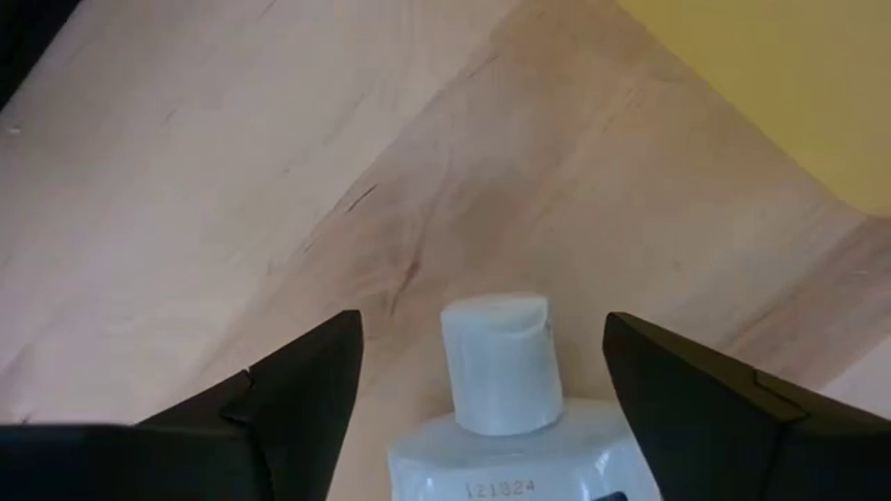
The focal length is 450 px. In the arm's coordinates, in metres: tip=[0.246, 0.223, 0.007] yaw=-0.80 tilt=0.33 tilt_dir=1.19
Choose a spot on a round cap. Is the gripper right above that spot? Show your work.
Round cap: at (496, 326)
Where the gripper would land: (491, 327)
Error right in the image ≈ 0.001 m
Error up in the image ≈ 0.000 m
Image right, in the arm's axes = (cos(yaw), sin(yaw)) = (cos(-0.80), sin(-0.80)) = (0.697, -0.717)
Image up, in the arm's axes = (-sin(yaw), cos(yaw)) = (0.717, 0.697)
Move = error right × image right + error up × image up = 0.001 × (0.697, -0.717) + 0.000 × (0.717, 0.697) = (0.001, -0.001) m
Target = tip + move = (0.246, 0.223) + (0.001, -0.001) = (0.247, 0.222) m
Distance to move = √(0.001² + (-0.001)²) = 0.001 m
Lined up (within 0.02 m)? 0.001 < 0.02, so yes
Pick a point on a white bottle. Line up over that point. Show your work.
White bottle: at (524, 446)
Where the gripper would land: (491, 327)
Error right in the image ≈ 0.008 m
Error up in the image ≈ -0.030 m
Image right, in the arm's axes = (cos(yaw), sin(yaw)) = (cos(-0.80), sin(-0.80)) = (0.697, -0.717)
Image up, in the arm's axes = (-sin(yaw), cos(yaw)) = (0.717, 0.697)
Move = error right × image right + error up × image up = 0.008 × (0.697, -0.717) + (-0.030) × (0.717, 0.697) = (-0.016, -0.027) m
Target = tip + move = (0.246, 0.223) + (-0.016, -0.027) = (0.230, 0.196) m
Distance to move = √((-0.016)² + (-0.027)²) = 0.031 m
Lined up to begin with (within 0.02 m)? 0.031 ≥ 0.02, so no
